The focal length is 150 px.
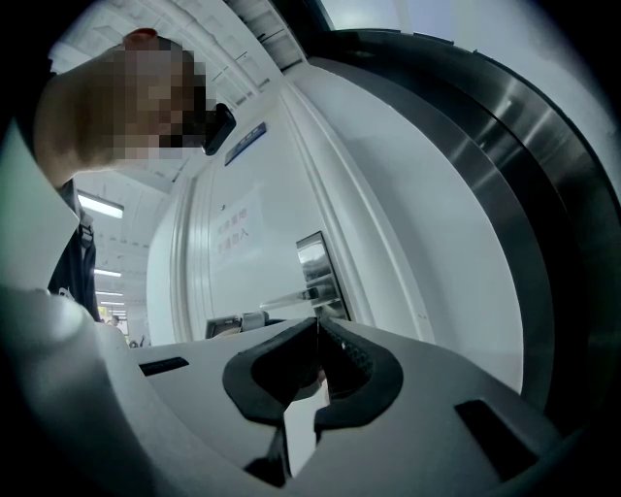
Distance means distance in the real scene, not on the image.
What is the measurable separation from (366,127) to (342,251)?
0.345 meters

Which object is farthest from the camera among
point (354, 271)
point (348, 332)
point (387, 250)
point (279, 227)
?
point (279, 227)

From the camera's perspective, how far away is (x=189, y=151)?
41.77 inches

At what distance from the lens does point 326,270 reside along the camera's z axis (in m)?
0.303

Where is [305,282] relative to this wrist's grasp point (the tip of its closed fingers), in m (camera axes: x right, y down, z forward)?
(-0.010, 0.033, 0.217)

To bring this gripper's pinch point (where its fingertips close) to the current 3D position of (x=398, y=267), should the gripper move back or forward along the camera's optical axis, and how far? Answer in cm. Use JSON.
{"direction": "forward", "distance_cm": 9.8}

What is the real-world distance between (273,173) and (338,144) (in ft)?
0.822

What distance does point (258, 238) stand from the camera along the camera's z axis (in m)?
0.423

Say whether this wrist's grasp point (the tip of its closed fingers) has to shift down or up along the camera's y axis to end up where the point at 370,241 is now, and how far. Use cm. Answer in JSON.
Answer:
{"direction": "up", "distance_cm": 5.9}

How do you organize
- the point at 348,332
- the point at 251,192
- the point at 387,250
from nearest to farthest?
the point at 348,332 < the point at 387,250 < the point at 251,192

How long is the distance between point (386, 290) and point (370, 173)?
9.51 inches

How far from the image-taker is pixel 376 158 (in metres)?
0.290

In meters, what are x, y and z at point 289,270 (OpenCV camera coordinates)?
(-0.056, 0.062, 0.351)

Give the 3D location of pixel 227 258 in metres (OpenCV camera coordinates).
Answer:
(-0.303, 0.049, 0.478)

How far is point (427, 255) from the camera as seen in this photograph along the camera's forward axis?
0.214 meters

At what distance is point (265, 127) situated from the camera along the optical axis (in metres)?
0.582

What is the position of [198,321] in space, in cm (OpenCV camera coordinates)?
(-50.4, 34.0, 50.6)

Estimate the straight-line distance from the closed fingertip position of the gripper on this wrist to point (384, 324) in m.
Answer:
0.174

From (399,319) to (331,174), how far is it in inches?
12.16

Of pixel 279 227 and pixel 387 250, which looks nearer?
pixel 387 250

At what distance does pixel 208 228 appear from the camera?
59.5 cm

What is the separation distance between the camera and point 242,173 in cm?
56.1

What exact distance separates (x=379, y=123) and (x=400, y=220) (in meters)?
0.287

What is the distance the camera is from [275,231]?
399mm

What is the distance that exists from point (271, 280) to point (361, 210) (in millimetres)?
276

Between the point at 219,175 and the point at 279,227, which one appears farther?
the point at 219,175

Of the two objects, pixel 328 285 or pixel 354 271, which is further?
pixel 328 285
